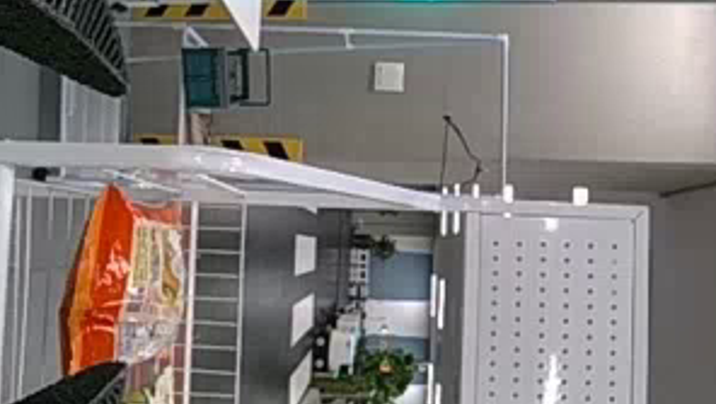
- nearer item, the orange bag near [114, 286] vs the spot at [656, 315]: orange bag near [114, 286]
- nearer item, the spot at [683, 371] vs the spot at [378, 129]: spot at [378, 129]
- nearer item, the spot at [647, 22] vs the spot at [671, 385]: spot at [647, 22]
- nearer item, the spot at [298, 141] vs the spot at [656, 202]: spot at [298, 141]
